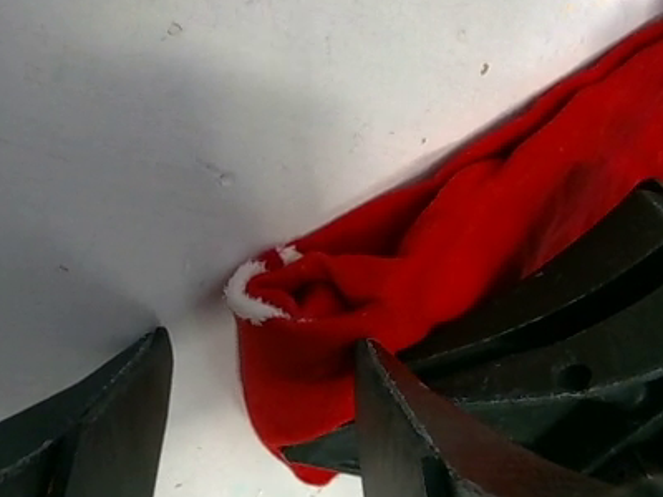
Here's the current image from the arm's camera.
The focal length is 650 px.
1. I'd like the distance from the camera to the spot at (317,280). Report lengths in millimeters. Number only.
157
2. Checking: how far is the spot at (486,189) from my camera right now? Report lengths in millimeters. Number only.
179
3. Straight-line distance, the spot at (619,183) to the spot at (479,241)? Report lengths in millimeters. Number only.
67
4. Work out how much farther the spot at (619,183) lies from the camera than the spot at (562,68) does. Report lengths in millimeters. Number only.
30
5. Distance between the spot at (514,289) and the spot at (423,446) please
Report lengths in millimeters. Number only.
114
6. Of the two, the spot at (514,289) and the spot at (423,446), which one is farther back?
spot at (514,289)
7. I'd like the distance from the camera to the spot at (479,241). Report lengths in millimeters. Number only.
182
